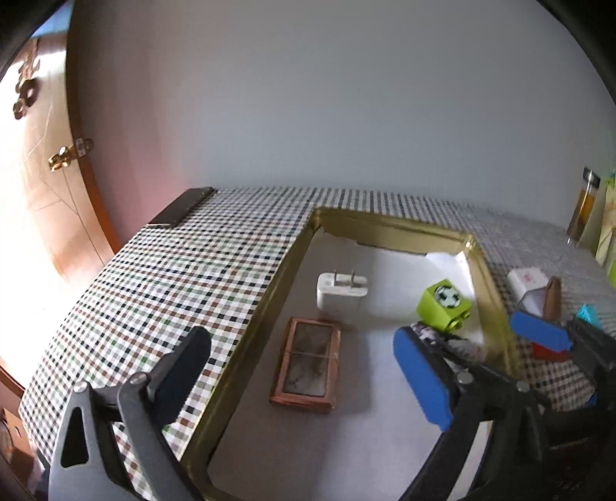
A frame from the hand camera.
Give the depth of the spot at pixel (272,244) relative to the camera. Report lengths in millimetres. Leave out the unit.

304

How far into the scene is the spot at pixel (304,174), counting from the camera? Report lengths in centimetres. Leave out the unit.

46.1

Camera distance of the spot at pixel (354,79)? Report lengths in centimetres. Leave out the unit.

32.2

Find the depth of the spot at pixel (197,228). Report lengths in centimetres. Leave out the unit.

35.0

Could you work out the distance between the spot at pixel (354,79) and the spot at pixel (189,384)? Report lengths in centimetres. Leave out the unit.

47.3

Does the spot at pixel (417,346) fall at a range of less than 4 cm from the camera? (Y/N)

N.

